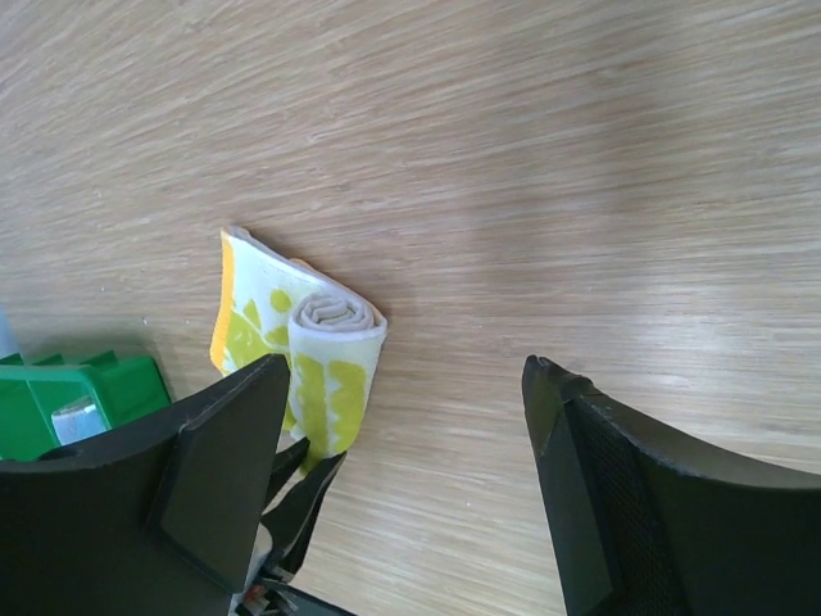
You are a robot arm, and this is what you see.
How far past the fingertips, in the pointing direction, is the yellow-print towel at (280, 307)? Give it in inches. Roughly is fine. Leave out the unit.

5

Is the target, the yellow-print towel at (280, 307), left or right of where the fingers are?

left

